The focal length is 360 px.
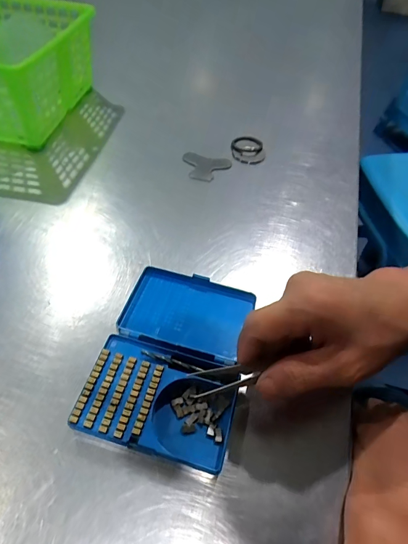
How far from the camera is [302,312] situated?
0.681ft

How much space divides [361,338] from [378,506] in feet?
0.333

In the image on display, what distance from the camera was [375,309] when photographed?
0.214m

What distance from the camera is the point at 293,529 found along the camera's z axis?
233 mm

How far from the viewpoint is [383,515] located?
0.215 meters

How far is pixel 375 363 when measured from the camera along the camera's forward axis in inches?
8.40

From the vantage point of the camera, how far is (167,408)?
26.2 centimetres

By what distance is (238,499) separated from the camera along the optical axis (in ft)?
0.780

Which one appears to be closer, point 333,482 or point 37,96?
point 333,482

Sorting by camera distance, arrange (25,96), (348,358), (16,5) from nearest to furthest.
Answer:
(348,358), (25,96), (16,5)

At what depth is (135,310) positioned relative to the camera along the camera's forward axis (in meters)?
0.309

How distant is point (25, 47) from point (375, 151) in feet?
6.131

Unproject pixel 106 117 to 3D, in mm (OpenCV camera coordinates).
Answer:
(-137, -219, 500)

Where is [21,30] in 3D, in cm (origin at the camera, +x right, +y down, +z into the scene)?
(-26.8, -35.4, 51.3)

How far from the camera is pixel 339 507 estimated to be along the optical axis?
241 millimetres

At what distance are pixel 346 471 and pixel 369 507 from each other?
32 millimetres

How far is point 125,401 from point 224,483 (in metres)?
0.084

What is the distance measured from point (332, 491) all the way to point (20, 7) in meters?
0.668

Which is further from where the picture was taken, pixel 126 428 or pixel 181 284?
pixel 181 284

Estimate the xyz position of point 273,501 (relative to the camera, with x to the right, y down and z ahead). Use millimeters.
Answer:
(45, 148, 239)

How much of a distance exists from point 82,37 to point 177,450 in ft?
1.733

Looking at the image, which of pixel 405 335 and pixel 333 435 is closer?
pixel 405 335

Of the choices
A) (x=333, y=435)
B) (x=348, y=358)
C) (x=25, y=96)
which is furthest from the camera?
(x=25, y=96)
